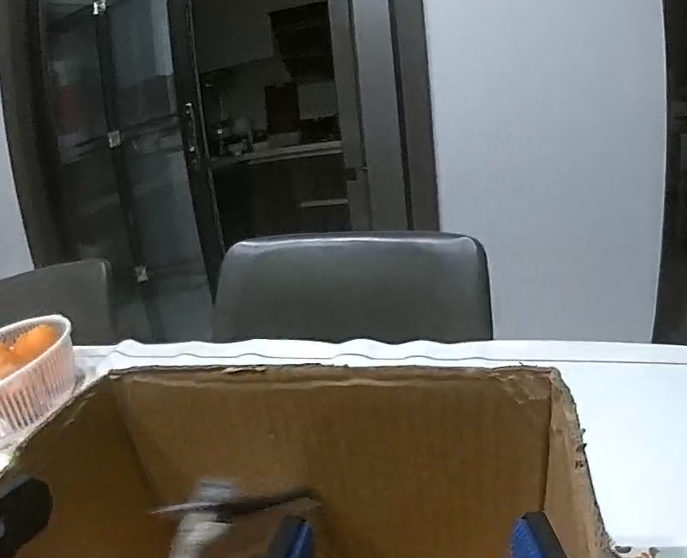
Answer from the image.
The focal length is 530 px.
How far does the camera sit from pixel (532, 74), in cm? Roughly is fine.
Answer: Roughly 116 cm.
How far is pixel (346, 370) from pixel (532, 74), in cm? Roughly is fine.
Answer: Roughly 117 cm.
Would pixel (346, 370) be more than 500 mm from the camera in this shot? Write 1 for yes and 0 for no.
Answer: 0
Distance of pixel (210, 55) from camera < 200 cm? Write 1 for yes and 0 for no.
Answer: 0
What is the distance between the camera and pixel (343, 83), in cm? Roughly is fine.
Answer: Roughly 156 cm.
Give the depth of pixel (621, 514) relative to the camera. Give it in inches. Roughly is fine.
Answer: Roughly 11 in.
